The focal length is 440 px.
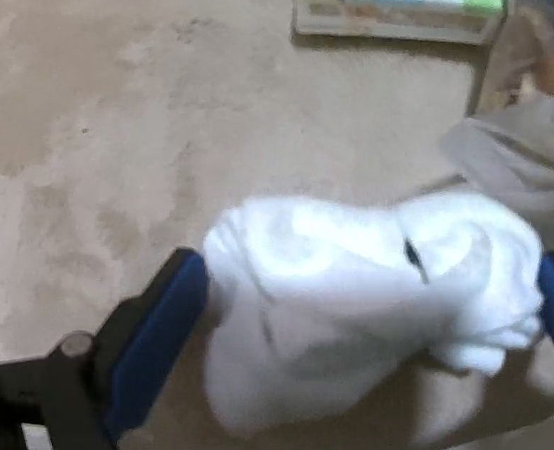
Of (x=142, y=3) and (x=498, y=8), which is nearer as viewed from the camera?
(x=498, y=8)

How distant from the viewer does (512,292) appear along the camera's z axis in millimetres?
91

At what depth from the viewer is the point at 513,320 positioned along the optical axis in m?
0.090

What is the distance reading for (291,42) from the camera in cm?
13.1

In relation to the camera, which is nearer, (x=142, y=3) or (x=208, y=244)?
(x=208, y=244)

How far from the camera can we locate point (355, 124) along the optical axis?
0.413 ft

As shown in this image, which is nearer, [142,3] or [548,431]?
[142,3]

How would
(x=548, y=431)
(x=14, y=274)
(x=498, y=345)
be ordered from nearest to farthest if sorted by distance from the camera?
1. (x=498, y=345)
2. (x=14, y=274)
3. (x=548, y=431)

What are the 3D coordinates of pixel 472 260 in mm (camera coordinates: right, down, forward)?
(43, 9, 92)

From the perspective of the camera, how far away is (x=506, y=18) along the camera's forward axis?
0.331ft

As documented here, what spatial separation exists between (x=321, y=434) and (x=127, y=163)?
0.312ft

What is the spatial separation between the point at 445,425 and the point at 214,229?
90 millimetres

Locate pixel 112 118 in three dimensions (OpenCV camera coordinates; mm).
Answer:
(-52, -30, 126)

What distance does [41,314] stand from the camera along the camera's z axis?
0.117 meters

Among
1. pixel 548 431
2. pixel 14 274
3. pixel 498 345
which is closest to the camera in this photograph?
pixel 498 345

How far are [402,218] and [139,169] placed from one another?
7.5cm

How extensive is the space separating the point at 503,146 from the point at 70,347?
0.115 m

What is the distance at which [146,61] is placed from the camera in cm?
13.0

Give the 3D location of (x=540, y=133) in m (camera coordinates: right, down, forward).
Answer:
(0.068, -0.022, 0.096)

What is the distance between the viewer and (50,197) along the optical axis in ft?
0.402

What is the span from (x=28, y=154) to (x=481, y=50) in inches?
6.20

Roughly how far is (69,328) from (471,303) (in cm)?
10.9

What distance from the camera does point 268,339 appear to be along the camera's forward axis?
0.100 metres
